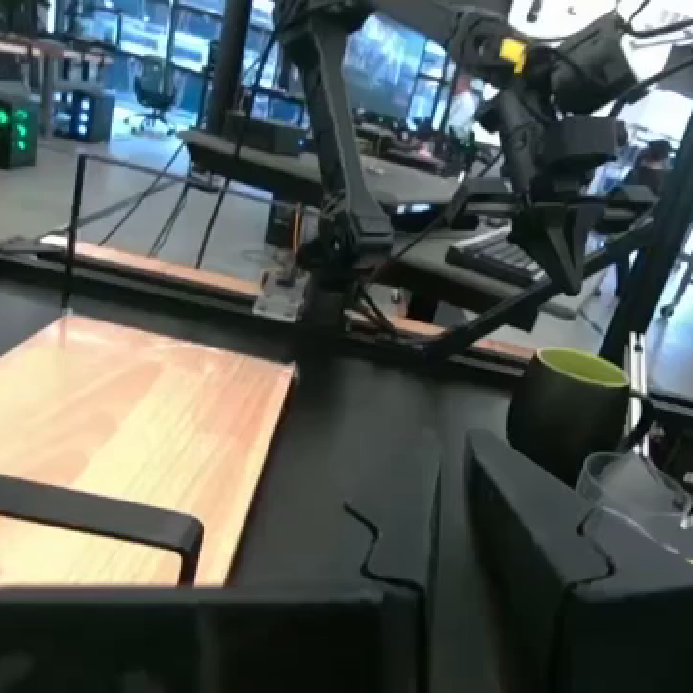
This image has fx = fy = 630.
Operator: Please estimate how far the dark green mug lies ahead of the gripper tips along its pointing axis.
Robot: 39.2 cm
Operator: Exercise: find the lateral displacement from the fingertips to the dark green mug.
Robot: 13.9 cm right
